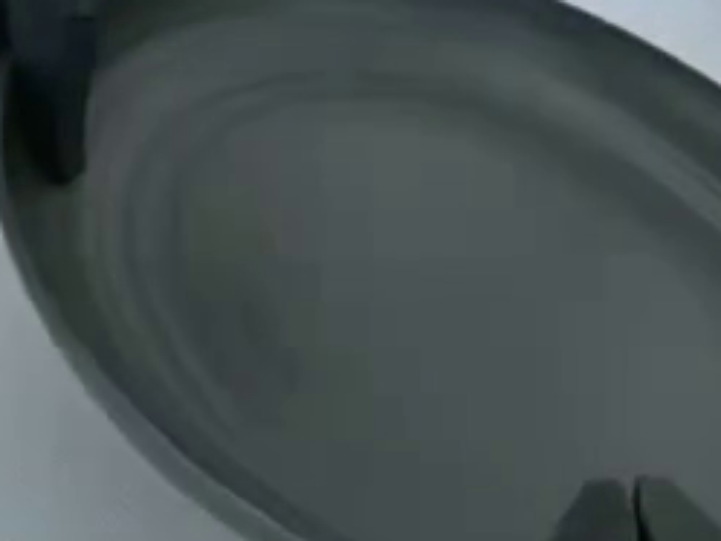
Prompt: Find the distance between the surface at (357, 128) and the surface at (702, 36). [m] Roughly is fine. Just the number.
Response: 0.20

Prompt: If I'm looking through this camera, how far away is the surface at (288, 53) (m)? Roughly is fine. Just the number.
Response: 0.26

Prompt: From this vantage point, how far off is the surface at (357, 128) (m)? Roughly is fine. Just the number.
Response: 0.26

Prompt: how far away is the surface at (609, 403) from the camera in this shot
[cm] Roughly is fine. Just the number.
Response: 22

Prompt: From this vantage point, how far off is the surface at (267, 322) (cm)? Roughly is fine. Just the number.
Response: 22

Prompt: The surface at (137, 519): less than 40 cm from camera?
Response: yes

